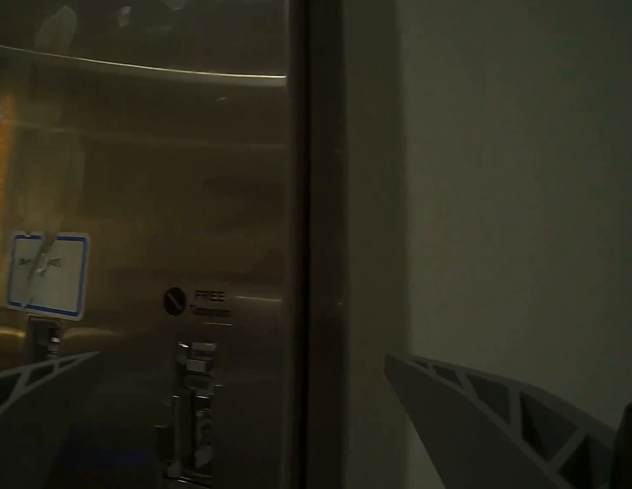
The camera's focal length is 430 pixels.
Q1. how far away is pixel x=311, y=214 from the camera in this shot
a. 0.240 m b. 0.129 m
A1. a

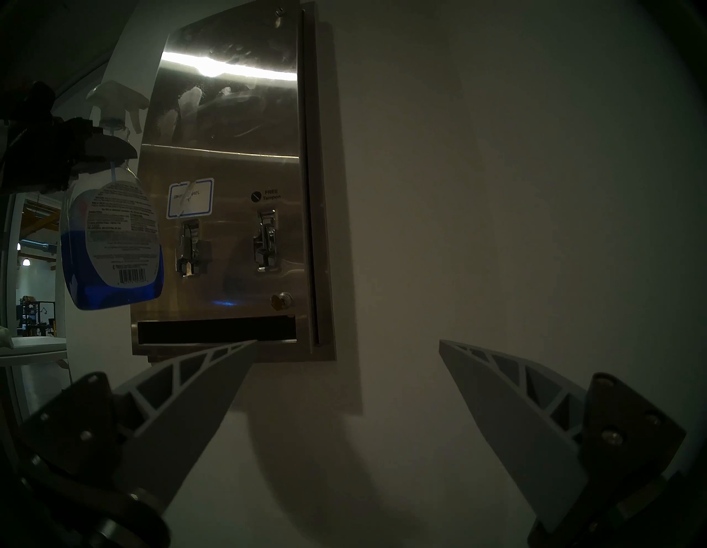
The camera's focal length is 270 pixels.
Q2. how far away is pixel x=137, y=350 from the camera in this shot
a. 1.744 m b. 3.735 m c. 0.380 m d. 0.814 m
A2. c

